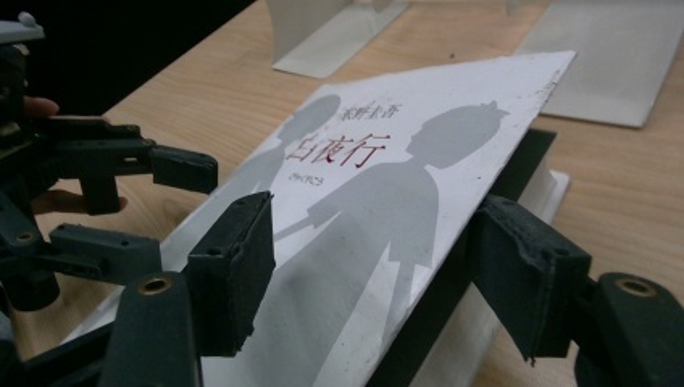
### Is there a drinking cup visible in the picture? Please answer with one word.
No

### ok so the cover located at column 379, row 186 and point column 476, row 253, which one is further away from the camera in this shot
cover located at column 379, row 186

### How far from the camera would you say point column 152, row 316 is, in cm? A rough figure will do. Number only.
5

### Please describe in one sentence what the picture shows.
The picture shows dark mechanical gripper fingers around a white book with grey silhouettes of figures on its cover, above a light wood-grain table with pale metal-like stands in the background.

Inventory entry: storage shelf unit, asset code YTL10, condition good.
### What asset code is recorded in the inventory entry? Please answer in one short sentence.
The recorded asset code is YTL10.

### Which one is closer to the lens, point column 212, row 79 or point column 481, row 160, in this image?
point column 481, row 160

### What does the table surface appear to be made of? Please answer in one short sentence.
The table surface appears to be made of wood or a wood-like laminate.

